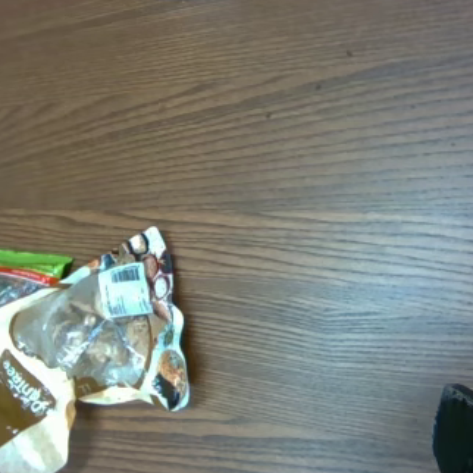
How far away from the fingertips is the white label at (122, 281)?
0.315 meters

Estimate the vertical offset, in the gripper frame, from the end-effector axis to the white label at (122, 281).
0.133 meters down

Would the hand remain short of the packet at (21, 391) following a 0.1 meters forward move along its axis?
yes

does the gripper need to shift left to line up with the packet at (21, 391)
yes

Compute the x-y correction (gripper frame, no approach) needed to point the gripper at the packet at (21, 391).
0.157 meters left and 0.223 meters down

